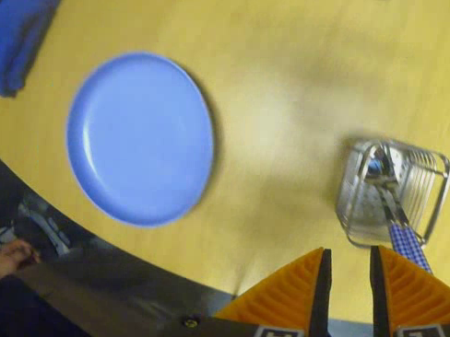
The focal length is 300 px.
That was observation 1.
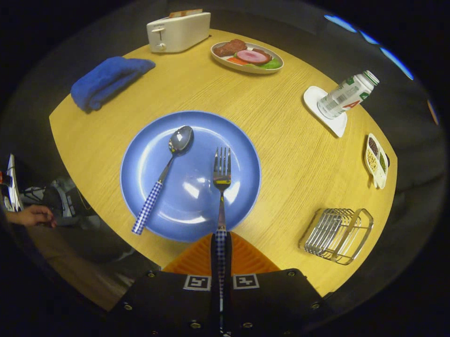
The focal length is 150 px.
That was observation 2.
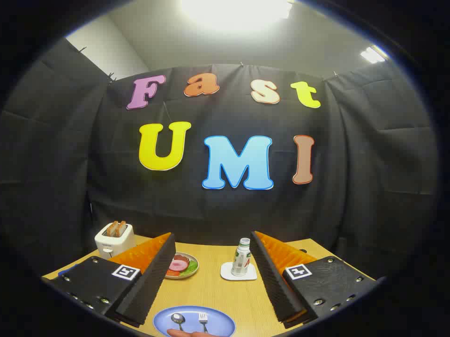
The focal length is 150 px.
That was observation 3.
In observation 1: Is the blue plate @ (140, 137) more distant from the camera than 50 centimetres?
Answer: no
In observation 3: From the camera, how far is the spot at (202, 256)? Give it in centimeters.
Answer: The depth is 59.3 centimetres.
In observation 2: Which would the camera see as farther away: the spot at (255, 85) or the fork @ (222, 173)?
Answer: I think the spot at (255, 85).
